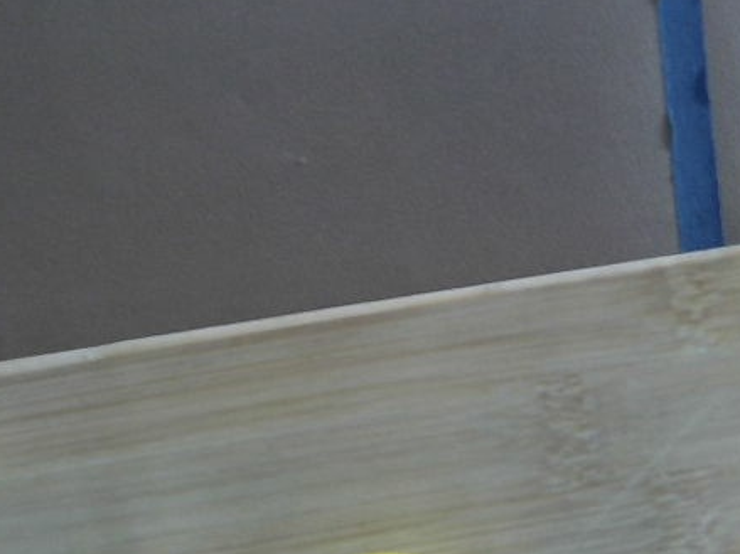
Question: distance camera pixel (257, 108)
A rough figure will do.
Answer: 17 centimeters.

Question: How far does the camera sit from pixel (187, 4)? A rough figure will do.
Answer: 17 centimeters.

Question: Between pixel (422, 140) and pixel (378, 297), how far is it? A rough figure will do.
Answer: 4 centimeters.

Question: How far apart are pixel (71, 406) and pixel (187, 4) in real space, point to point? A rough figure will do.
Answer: 9 centimeters.

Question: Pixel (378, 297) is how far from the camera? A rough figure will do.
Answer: 17 centimeters.

